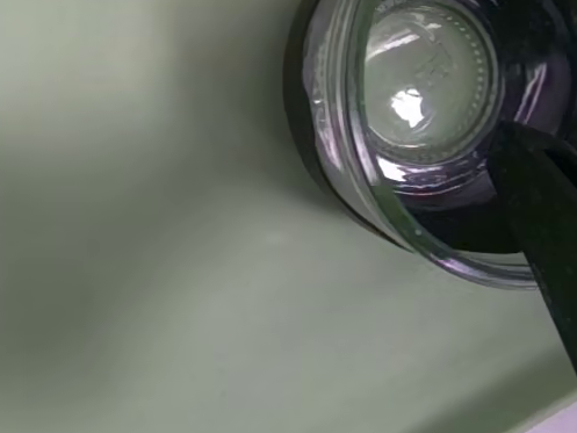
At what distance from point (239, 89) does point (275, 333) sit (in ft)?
0.196

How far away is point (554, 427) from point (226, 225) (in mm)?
106

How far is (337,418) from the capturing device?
19.5 cm

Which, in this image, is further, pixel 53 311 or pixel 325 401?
pixel 325 401

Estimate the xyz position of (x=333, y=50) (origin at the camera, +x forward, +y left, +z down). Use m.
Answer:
(0.132, -0.007, -0.029)

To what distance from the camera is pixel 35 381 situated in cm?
17.0

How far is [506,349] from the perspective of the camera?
207mm

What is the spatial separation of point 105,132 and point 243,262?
1.78 inches

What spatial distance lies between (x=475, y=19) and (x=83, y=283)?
11.1cm

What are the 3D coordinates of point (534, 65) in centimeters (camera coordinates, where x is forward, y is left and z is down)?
(17.8, -5.4, -3.4)

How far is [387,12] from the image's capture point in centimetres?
18.1

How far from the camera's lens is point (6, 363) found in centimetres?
16.7

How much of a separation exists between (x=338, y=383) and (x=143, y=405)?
0.049 meters

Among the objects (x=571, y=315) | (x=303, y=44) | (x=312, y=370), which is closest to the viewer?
(x=571, y=315)

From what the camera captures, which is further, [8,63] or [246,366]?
[246,366]

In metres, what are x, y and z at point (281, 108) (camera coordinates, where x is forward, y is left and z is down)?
(0.179, 0.002, -0.026)

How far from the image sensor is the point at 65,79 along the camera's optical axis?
0.162 metres

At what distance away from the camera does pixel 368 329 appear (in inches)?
7.65

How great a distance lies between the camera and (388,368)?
19.8cm

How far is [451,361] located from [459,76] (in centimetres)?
7.2

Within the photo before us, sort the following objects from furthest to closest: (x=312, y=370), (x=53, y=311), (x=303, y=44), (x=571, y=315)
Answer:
1. (x=312, y=370)
2. (x=53, y=311)
3. (x=303, y=44)
4. (x=571, y=315)

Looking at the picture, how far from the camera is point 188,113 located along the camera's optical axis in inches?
6.76
